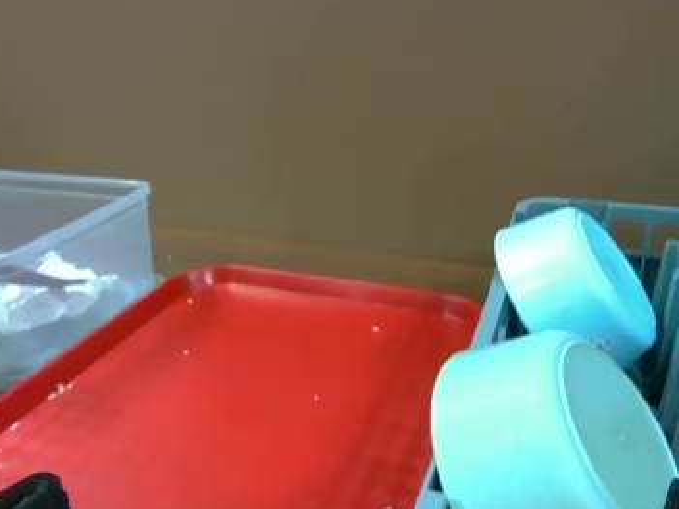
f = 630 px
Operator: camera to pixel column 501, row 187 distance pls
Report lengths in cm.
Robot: 60.1 centimetres
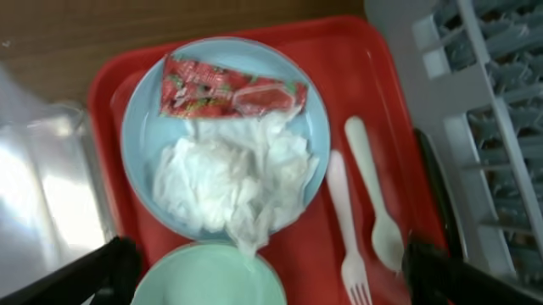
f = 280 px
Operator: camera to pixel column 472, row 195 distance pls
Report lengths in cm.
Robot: 25.0 centimetres
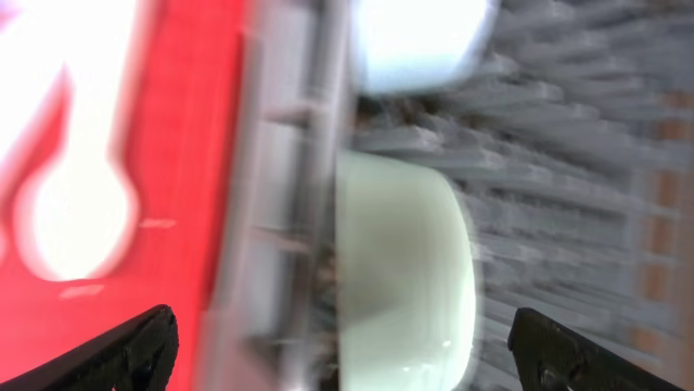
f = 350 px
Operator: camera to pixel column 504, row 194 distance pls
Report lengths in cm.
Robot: 34.9 centimetres
